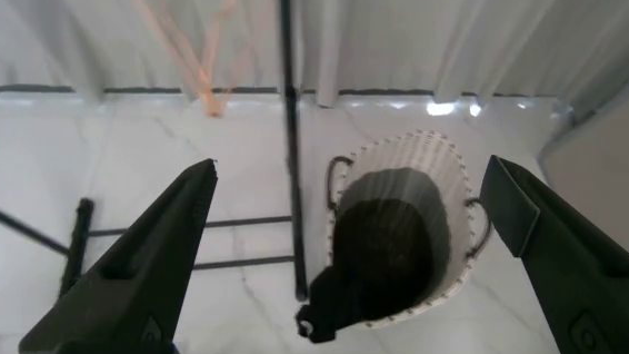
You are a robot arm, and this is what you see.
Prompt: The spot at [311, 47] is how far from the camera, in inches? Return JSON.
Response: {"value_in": 50.3}

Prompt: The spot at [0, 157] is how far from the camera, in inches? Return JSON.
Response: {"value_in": 51.7}

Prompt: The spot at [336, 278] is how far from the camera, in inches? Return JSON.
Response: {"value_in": 27.8}

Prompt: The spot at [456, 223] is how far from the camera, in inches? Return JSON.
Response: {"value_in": 34.4}

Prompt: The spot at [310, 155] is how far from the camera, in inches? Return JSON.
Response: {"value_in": 54.6}

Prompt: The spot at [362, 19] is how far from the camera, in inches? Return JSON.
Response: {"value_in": 47.6}

